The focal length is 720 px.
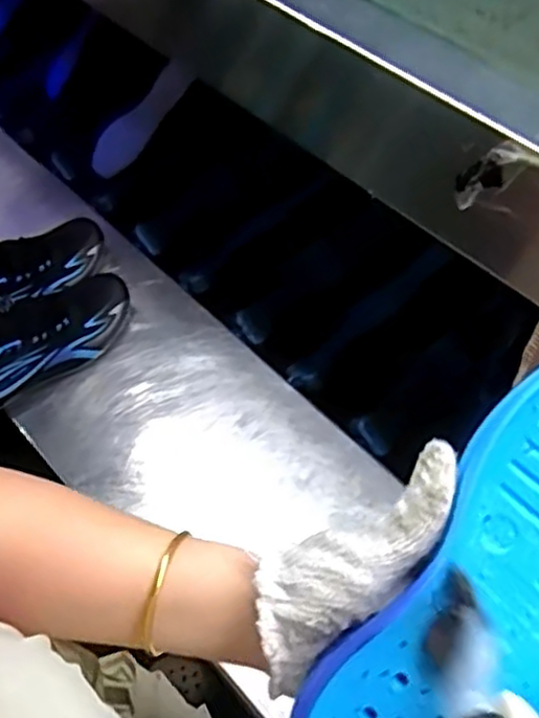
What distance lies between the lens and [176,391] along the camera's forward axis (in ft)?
2.492

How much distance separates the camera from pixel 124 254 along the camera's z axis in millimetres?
862

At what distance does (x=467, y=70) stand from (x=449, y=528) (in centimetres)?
23.7

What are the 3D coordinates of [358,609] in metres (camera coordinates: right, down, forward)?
(0.038, 0.109, 0.326)

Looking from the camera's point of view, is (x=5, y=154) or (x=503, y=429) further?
(x=5, y=154)

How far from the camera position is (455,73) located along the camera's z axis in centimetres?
38.1

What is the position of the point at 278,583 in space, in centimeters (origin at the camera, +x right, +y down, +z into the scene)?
(0.3, 10.3, 34.0)

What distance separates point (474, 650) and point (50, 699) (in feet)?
0.528

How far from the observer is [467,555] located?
0.321m

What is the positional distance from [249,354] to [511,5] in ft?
1.471

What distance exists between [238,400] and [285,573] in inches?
16.58

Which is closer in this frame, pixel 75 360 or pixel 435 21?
pixel 435 21

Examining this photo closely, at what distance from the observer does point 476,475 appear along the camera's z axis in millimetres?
323

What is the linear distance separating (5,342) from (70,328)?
7.4 centimetres

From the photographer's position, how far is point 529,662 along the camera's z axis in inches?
12.32

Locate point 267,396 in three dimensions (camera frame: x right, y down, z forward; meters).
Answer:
(-0.004, 0.038, 0.760)

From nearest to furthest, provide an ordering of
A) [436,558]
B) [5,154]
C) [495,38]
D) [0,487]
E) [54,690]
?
[54,690] → [436,558] → [0,487] → [495,38] → [5,154]

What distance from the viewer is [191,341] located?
79.0cm

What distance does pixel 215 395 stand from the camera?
75.7cm

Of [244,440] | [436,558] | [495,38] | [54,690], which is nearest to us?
[54,690]

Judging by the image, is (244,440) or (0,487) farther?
(244,440)

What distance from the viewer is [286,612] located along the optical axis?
1.099 feet

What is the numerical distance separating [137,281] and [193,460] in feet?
0.776
